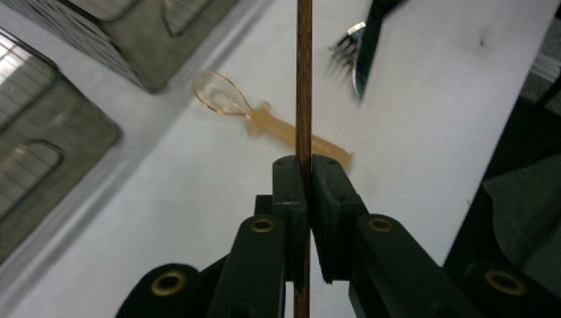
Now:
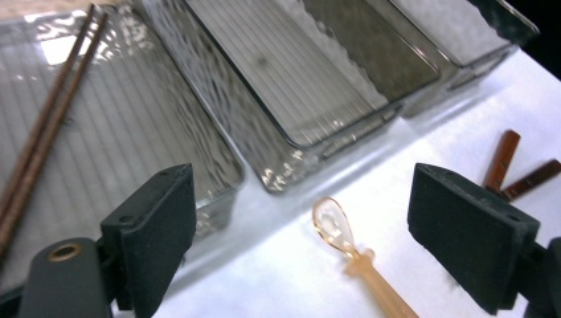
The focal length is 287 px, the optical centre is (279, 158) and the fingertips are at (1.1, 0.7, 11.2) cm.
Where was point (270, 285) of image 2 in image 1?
[183, 172]
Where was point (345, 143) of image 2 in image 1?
[196, 10]
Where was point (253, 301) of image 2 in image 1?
[171, 190]
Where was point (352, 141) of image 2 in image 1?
[202, 5]
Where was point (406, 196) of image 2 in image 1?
[294, 35]
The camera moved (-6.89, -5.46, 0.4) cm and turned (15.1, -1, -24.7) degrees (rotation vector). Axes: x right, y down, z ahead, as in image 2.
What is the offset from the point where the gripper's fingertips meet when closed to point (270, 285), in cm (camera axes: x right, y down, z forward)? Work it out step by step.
In image 1: (183, 172)
Lens distortion: small
Corrected for the turn = (183, 172) rotated by (-15.1, 1, 24.7) degrees = (172, 205)
Shift in x = 172 − 270 = -98 px
Pixels from centre = 172 − 279 = -107 px
Depth = (focal length × move right − pixels from centre × move ahead) / shift = (287 × (-6.89) − (-107) × 0.4) / (-98) = (-1977.43 − (-42.8)) / (-98) = -1934.63 / (-98) = 19.7 cm
Right of the camera = (x − centre x) × depth / focal length = (270 − 279) × 19.7 / 287 = -0.6 cm
Down from the camera = (y − centre y) × depth / focal length = (285 − 158) × 19.7 / 287 = 8.7 cm
Offset = (right, down, depth) − fingertips = (-0.6, 8.7, 19.7) − (1.1, 0.7, 11.2) = (-1.7, 8.0, 8.5) cm
Between the fingers? no
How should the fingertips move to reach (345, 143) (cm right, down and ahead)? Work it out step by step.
In image 1: (196, 10)
Lens distortion: small
Corrected for the turn = (196, 10) rotated by (-15.1, 1, 24.7) degrees = (256, 77)
Shift in x = 256 − 345 = -89 px
Pixels from centre = 256 − 279 = -23 px
Depth = (focal length × move right − pixels from centre × move ahead) / shift = (287 × (-6.89) − (-23) × 0.4) / (-89) = (-1977.43 − (-9.2)) / (-89) = -1968.23 / (-89) = 22.1 cm
Right of the camera = (x − centre x) × depth / focal length = (345 − 279) × 22.1 / 287 = 5.1 cm
Down from the camera = (y − centre y) × depth / focal length = (143 − 158) × 22.1 / 287 = -1.2 cm
Offset = (right, down, depth) − fingertips = (5.1, -1.2, 22.1) − (1.1, 0.7, 11.2) = (4.0, -1.9, 10.9) cm
Between the fingers? no
